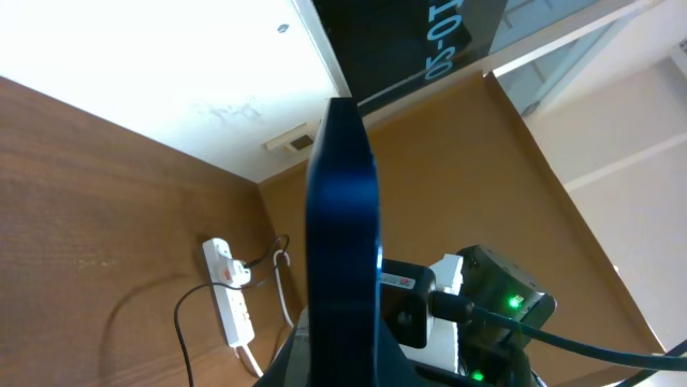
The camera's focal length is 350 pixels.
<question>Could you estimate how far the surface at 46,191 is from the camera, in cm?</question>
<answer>41.7 cm.</answer>
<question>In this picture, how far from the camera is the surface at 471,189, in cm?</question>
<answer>96.0 cm.</answer>
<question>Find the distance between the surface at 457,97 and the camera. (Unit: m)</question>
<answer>1.033 m.</answer>
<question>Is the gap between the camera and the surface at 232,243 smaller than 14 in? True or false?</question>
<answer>False.</answer>
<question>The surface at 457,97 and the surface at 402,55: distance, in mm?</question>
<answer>276 mm.</answer>
